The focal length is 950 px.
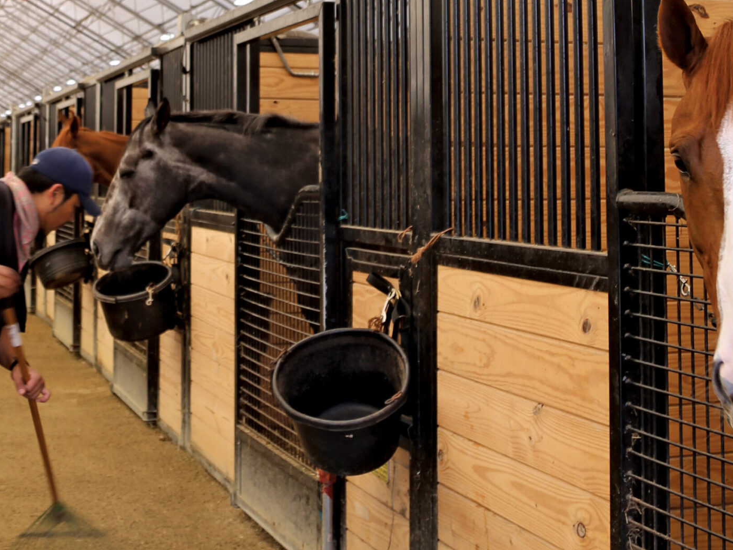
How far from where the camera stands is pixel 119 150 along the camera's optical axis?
6692 millimetres

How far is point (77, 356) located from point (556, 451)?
6598 millimetres

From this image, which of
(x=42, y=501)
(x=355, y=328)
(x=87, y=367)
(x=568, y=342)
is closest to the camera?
(x=568, y=342)

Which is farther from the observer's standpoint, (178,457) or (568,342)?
(178,457)

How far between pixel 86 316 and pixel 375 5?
18.3 ft

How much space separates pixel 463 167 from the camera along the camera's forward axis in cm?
263

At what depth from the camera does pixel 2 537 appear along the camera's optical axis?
3.81 metres

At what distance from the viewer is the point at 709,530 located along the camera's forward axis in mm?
1750

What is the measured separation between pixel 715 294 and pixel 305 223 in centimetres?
242

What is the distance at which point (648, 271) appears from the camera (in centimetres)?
187

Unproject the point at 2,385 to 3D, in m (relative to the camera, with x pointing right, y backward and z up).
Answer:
(-2.69, -6.88, -0.82)

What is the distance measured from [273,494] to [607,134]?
2441mm

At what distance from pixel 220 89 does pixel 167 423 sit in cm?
195

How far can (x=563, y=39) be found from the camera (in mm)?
2249

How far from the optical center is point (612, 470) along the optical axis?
6.60ft

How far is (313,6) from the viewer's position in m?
3.40

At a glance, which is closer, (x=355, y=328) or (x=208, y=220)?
(x=355, y=328)

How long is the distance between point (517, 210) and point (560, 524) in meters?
0.77

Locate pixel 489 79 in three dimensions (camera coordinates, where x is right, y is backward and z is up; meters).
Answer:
(0.32, -2.50, 0.52)

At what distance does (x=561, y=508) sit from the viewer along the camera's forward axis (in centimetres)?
223

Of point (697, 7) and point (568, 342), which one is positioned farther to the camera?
point (697, 7)

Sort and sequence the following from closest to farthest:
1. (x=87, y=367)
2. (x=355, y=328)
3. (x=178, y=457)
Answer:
(x=355, y=328), (x=178, y=457), (x=87, y=367)

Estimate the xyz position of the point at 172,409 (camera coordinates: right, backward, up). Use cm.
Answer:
(-110, -537, -76)
